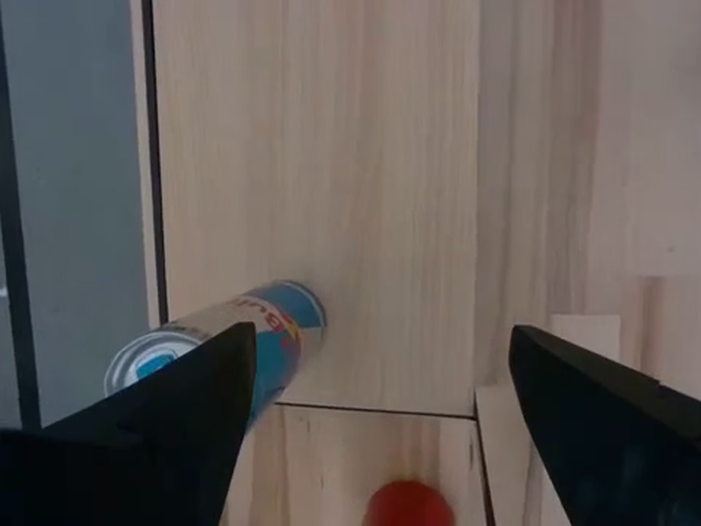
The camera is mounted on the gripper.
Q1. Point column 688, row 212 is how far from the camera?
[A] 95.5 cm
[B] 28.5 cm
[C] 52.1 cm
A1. B

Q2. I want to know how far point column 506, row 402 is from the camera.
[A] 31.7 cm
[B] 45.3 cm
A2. A

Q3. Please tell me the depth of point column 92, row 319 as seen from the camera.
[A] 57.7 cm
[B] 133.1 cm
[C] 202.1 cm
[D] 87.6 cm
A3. B

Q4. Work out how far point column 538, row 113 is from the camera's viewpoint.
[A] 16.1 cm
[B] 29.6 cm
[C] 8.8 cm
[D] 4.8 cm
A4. B

